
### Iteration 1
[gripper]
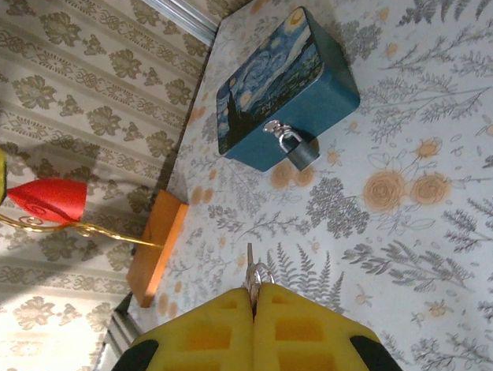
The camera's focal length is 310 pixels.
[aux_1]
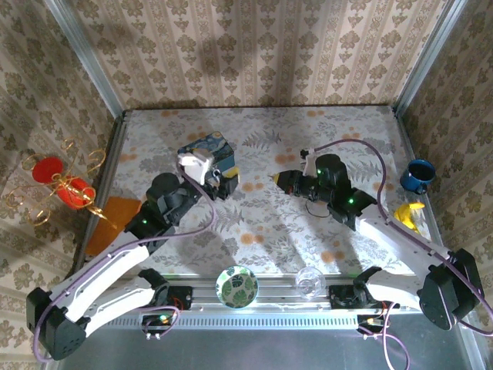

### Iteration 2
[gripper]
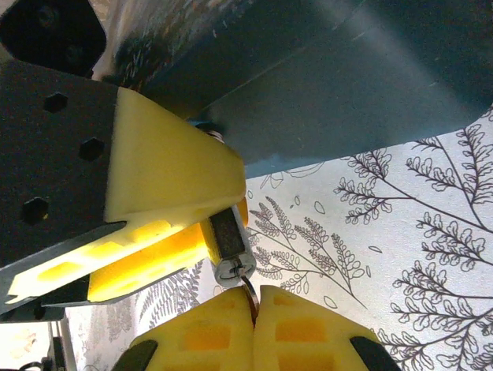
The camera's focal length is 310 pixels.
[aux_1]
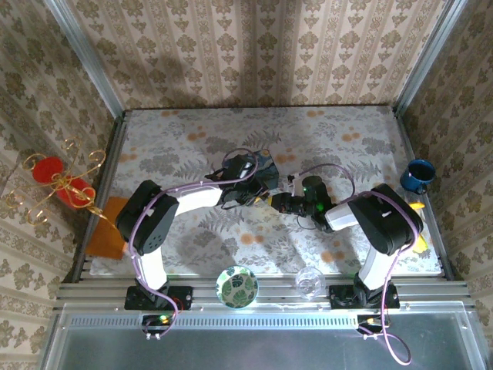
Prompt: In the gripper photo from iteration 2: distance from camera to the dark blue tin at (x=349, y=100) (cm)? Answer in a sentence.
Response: The z-distance from the camera to the dark blue tin at (x=349, y=100) is 7.8 cm.

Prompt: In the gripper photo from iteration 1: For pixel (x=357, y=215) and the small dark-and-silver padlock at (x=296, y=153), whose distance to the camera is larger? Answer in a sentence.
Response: From the camera's viewpoint, the farther of pixel (x=357, y=215) and the small dark-and-silver padlock at (x=296, y=153) is the small dark-and-silver padlock at (x=296, y=153).

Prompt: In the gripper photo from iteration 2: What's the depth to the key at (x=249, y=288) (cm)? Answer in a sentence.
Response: Seen from the camera, the key at (x=249, y=288) lies at a depth of 8.7 cm.

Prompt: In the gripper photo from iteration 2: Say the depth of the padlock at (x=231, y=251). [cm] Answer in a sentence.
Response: The distance from the camera to the padlock at (x=231, y=251) is 8.4 cm.

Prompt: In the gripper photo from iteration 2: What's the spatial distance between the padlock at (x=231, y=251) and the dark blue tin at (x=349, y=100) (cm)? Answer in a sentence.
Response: From the padlock at (x=231, y=251) to the dark blue tin at (x=349, y=100) it is 5.1 cm.

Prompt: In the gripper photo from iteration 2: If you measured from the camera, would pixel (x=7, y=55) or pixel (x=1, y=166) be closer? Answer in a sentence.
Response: Between pixel (x=7, y=55) and pixel (x=1, y=166), the one closer to the camera is pixel (x=1, y=166).

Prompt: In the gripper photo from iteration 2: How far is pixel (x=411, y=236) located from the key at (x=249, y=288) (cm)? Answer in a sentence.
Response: The estimated distance from the key at (x=249, y=288) to pixel (x=411, y=236) is 5.4 cm.

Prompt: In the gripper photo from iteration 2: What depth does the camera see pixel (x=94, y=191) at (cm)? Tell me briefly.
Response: Pixel (x=94, y=191) has a depth from the camera of 6.8 cm.

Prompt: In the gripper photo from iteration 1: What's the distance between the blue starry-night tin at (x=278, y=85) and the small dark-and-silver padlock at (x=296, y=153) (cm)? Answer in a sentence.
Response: The Euclidean distance from the blue starry-night tin at (x=278, y=85) to the small dark-and-silver padlock at (x=296, y=153) measures 8.1 cm.

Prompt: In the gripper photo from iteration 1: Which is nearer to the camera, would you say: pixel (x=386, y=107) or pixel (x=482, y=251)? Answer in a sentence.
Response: From the camera's viewpoint, the closer of pixel (x=386, y=107) and pixel (x=482, y=251) is pixel (x=482, y=251).

